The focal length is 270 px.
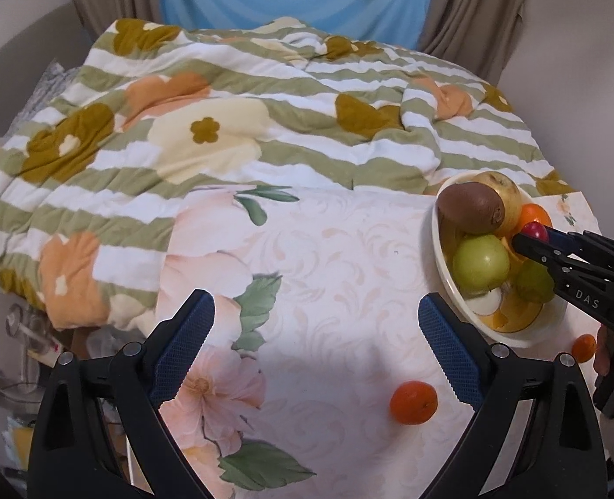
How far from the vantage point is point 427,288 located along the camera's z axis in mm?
226

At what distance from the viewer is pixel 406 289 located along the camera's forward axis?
0.23 meters

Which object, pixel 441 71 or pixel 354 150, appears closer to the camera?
pixel 354 150

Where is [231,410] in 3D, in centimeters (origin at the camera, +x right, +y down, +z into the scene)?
(-5.7, 12.3, 17.2)

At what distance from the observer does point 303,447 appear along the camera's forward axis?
16.3cm

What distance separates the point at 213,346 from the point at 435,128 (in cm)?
73.0

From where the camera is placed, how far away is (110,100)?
0.49m

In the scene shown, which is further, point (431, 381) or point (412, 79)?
point (412, 79)

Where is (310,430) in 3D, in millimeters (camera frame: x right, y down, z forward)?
(1, 137, 169)

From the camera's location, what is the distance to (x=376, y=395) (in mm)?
184

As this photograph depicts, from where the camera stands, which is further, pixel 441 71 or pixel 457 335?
pixel 441 71

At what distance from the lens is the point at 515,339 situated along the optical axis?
0.18 meters

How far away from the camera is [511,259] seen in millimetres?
214

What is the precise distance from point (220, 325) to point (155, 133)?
0.50 meters

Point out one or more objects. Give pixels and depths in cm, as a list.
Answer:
- floral tablecloth [319, 258]: 23.3 cm
- rumpled striped floral quilt [231, 126]: 52.1 cm
- small orange fruit [414, 402]: 15.7 cm
- bowl [443, 278]: 19.7 cm

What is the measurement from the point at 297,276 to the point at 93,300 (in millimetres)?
429

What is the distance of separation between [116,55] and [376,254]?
3.102 feet

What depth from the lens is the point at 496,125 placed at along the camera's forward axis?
65.7 cm
